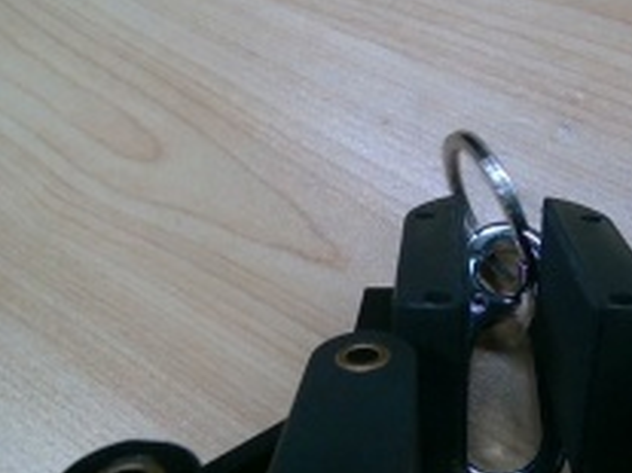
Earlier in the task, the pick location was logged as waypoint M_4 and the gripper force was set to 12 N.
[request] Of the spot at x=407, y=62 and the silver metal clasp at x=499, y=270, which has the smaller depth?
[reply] silver metal clasp at x=499, y=270
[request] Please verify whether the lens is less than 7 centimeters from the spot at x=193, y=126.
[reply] nope
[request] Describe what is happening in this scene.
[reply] A black gripper is positioned above a light wood-grain surface. Between its two jaws is a shiny silver metal piece with a ring at its end. The rest of the visible surface is clear.
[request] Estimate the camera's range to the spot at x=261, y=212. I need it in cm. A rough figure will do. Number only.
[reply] 14
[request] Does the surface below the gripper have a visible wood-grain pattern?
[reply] Yes, a wood-grain pattern is visible on the surface.
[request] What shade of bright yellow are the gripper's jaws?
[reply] They're black, not yellow.
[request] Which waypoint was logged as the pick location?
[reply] The pick location was logged as waypoint M_4.
